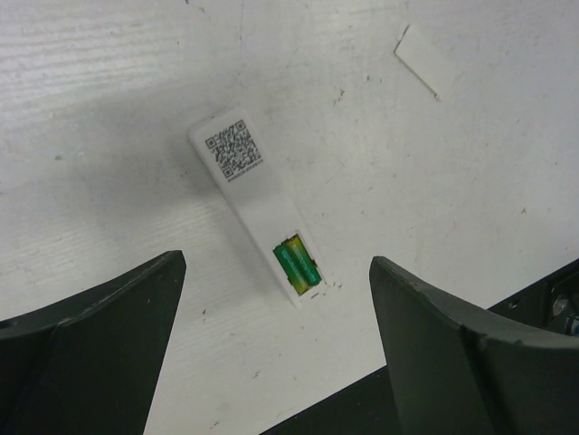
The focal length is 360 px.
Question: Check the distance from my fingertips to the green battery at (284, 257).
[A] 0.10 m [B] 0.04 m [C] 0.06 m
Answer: [A]

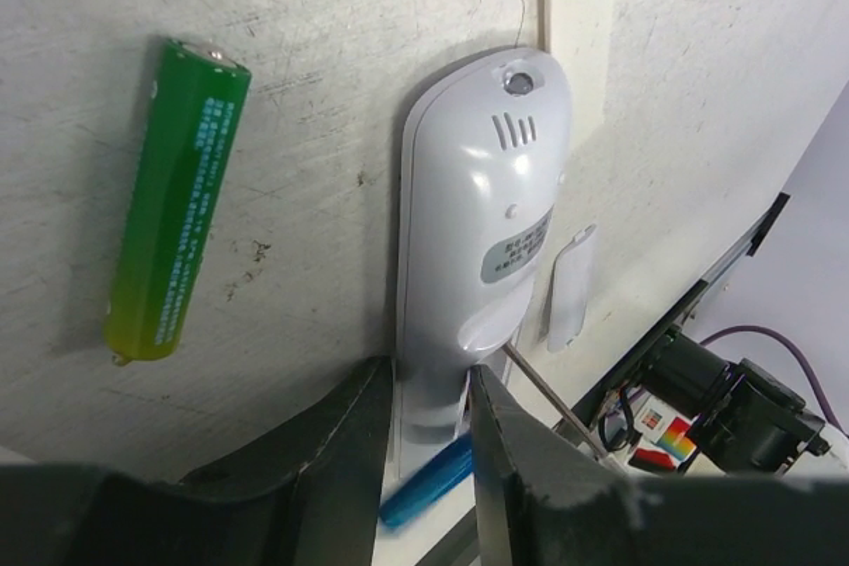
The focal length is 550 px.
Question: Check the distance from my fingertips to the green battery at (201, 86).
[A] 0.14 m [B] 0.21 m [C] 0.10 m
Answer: [C]

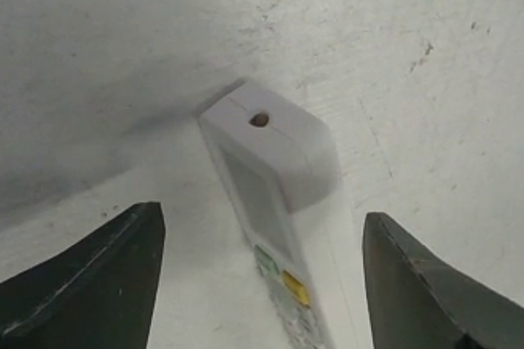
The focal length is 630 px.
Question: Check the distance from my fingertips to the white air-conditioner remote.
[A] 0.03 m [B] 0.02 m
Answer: [B]

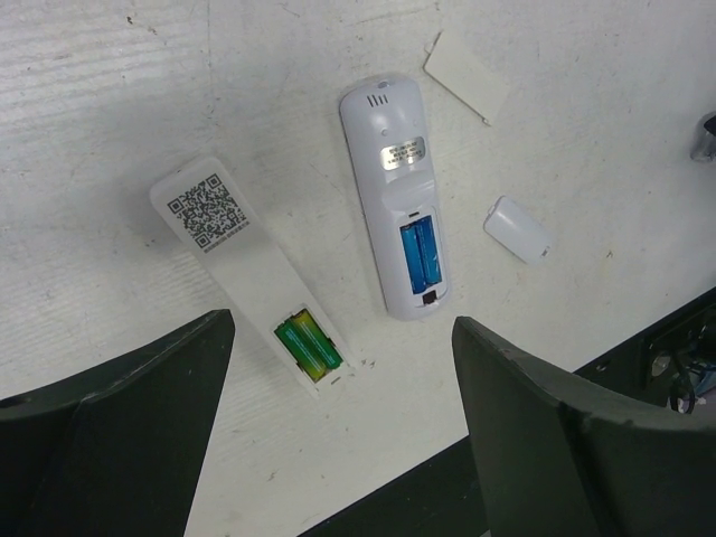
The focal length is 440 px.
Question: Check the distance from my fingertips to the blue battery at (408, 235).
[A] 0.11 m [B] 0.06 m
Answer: [A]

